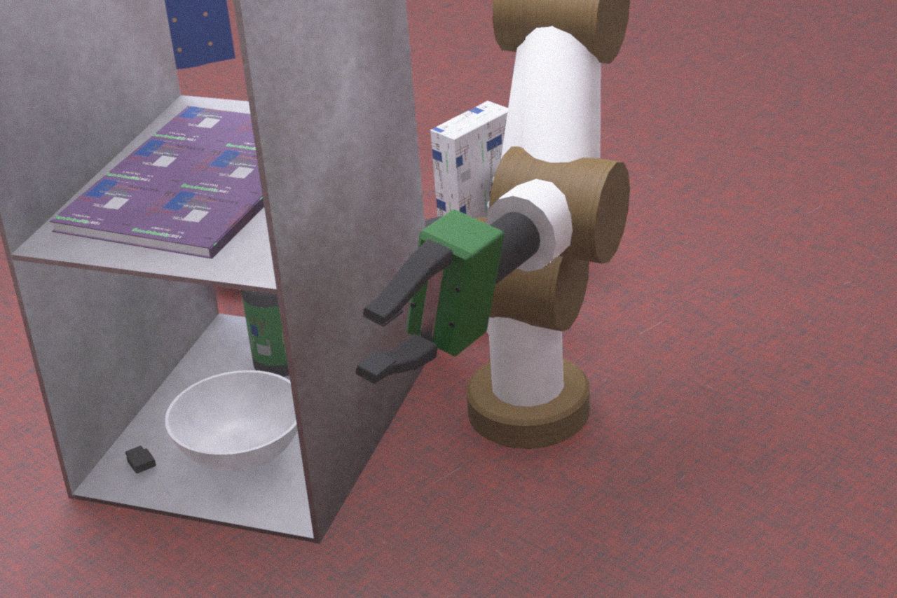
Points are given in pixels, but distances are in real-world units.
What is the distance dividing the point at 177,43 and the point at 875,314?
873 millimetres

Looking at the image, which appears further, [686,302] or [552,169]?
[686,302]

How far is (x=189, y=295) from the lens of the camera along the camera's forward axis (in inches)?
65.06

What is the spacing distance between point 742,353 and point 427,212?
1.539 feet

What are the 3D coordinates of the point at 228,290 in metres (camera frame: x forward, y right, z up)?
(1.775, -0.252, 0.010)

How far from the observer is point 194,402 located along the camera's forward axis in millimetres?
1526

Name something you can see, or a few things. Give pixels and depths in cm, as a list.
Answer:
- book (176, 188): 138.8 cm
- bowl (233, 420): 154.0 cm

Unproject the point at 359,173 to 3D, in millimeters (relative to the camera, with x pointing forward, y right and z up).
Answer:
(1381, -79, 112)

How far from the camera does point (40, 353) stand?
1393 mm

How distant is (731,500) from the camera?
4.633ft

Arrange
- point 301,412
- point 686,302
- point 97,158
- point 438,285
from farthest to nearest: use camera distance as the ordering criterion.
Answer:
point 686,302 → point 97,158 → point 301,412 → point 438,285

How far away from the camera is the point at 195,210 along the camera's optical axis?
1351 mm

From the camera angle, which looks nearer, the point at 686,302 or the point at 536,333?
the point at 536,333

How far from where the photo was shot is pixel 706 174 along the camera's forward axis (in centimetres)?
193.0

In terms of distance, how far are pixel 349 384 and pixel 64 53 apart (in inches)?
15.32

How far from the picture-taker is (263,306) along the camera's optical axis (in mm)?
1566

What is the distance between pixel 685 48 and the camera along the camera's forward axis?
2251 mm

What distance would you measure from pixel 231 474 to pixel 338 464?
0.125 metres
